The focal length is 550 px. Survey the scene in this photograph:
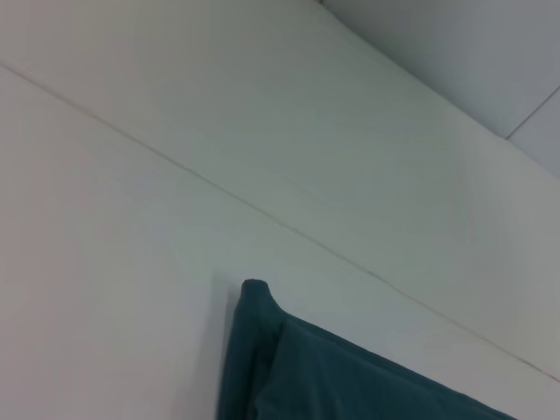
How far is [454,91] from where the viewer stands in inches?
36.35

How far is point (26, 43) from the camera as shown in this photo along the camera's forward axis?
0.331 meters

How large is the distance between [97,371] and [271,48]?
45.7cm

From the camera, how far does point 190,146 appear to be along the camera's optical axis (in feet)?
1.173

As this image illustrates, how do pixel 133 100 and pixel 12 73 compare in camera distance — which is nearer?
pixel 12 73

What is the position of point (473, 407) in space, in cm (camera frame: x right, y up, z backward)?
(11.3, -11.6, -32.8)

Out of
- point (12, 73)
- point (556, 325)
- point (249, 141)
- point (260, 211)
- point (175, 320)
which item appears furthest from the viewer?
point (556, 325)

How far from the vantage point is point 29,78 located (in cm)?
30.8

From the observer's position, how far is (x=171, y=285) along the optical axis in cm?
26.0

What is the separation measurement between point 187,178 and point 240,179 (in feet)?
0.152

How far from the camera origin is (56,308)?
0.216m

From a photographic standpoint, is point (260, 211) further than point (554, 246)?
No

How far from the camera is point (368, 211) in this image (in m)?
0.449

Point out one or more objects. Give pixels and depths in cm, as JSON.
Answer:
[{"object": "shirt", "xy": [350, 384], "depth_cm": 27.2}]

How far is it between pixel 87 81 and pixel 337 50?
1.539 ft

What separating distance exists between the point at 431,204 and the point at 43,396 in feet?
1.416

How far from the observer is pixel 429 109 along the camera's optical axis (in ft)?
2.679

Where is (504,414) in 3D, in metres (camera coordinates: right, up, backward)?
(0.138, -0.126, -0.344)
